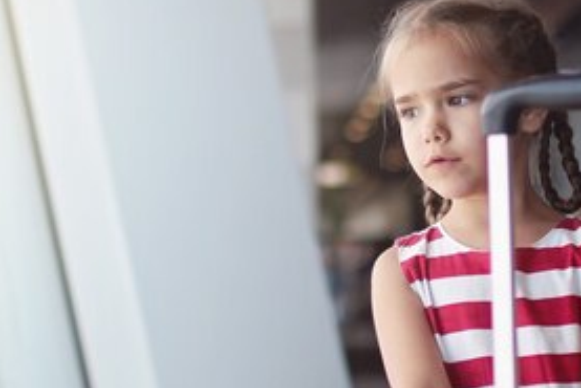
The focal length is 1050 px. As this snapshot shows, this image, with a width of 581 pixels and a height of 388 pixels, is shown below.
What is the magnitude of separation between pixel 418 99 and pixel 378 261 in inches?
8.0

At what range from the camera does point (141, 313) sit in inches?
107

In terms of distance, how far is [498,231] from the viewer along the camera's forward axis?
1039 mm

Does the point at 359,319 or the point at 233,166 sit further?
the point at 359,319

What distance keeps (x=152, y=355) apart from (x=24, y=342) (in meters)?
0.44

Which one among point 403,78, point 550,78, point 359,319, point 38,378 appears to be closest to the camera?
point 550,78

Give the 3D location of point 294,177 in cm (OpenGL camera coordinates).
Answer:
(1, 4, -273)

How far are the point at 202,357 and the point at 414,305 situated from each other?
61.1 inches

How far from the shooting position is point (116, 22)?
2.62 m

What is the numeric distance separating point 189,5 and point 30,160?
0.61 m

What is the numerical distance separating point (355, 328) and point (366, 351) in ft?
6.11

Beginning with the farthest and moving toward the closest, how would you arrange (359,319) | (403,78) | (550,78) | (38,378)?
(359,319), (38,378), (403,78), (550,78)

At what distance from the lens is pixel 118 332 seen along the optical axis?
278 centimetres

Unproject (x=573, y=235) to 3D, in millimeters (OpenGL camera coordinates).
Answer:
(334, -50, -1250)

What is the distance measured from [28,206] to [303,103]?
732 centimetres

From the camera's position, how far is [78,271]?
2798 mm

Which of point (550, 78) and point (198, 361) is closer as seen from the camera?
point (550, 78)

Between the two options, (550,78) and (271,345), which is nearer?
(550,78)

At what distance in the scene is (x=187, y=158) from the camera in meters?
2.69

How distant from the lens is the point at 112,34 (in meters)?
2.62

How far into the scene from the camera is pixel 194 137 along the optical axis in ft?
8.83

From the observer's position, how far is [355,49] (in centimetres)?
1202

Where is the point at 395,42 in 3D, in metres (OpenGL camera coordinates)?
(0.13, 0.19, -1.34)
